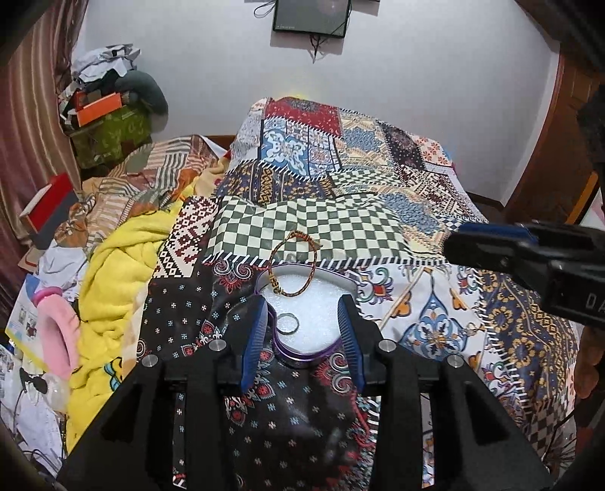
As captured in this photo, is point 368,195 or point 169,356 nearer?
point 169,356

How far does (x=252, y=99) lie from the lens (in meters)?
1.232

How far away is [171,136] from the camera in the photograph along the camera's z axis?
1.352m

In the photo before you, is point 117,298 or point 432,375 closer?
point 432,375

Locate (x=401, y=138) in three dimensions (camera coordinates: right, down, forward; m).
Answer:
(0.332, -0.356, 0.682)

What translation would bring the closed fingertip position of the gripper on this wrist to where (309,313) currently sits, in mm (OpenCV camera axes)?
(6, 31, 80)

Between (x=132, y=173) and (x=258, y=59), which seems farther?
(x=258, y=59)

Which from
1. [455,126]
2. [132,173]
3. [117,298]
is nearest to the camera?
[117,298]

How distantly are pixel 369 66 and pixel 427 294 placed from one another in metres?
1.413

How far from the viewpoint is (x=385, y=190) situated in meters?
0.431

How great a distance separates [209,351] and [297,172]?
0.485 m

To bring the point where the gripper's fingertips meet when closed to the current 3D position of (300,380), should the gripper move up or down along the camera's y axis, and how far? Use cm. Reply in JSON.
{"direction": "down", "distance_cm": 8.7}

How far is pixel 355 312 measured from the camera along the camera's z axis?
0.336ft

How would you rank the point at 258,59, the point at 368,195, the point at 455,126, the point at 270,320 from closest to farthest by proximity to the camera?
1. the point at 270,320
2. the point at 368,195
3. the point at 258,59
4. the point at 455,126

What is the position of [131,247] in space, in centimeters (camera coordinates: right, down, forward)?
(-27.3, 0.6, 29.6)

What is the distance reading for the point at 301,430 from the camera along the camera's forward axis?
0.465ft

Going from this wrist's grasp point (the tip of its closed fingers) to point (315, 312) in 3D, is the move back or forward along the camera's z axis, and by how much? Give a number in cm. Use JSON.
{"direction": "forward", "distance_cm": 8.0}

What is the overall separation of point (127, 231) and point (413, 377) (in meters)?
0.405

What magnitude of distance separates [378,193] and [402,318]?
0.860ft

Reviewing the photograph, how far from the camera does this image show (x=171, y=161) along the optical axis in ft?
2.539

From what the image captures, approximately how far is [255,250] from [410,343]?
208 millimetres

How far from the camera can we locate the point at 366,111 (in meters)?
1.294

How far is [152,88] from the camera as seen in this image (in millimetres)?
953

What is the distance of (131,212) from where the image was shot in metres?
0.519

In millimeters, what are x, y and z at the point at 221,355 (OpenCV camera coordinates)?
(-29, 41, 73)

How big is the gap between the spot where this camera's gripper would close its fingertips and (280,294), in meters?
0.096

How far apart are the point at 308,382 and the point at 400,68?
1.599 metres
